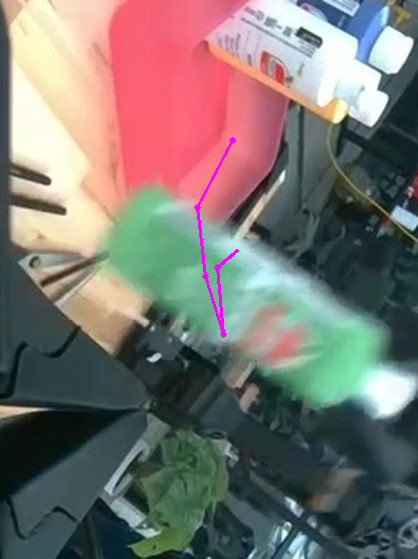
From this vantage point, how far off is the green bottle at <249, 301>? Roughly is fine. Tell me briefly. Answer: About 26cm from the camera.
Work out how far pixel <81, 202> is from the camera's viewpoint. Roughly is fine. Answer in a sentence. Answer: I'd say 48cm.
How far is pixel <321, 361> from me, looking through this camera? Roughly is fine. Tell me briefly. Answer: Roughly 26cm from the viewpoint.
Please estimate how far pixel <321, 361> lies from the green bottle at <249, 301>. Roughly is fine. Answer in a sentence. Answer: I get 4cm.
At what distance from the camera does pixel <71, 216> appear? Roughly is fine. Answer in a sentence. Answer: It's roughly 48cm from the lens.
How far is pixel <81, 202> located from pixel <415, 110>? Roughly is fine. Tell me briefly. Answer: Best guess: 449cm.
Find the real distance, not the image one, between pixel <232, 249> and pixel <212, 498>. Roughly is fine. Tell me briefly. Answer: Roughly 62cm.
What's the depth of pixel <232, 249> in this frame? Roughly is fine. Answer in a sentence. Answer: Pixel <232, 249> sits about 25cm away.
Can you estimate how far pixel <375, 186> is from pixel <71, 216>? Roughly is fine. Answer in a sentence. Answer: My estimate is 415cm.
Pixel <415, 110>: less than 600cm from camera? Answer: Yep.
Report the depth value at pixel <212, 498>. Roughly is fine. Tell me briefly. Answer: Roughly 78cm.
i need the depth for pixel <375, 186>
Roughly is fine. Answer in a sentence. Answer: Pixel <375, 186> sits about 433cm away.
